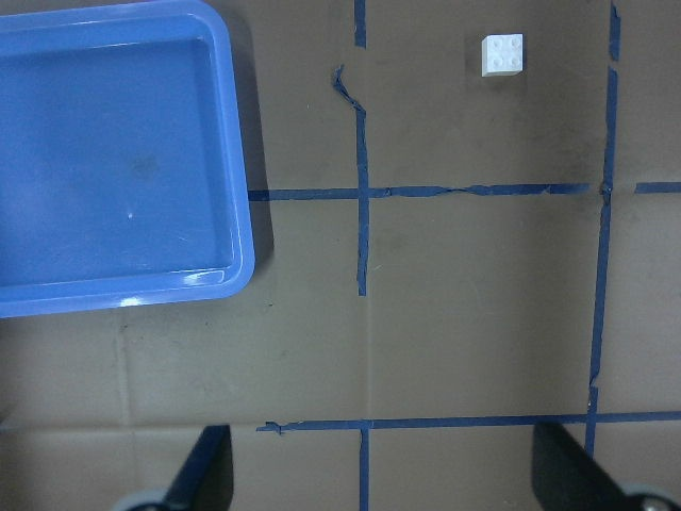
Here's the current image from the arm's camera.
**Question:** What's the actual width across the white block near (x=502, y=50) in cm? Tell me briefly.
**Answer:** A grasp on the white block near (x=502, y=50) requires a jaw opening of about 3.5cm.

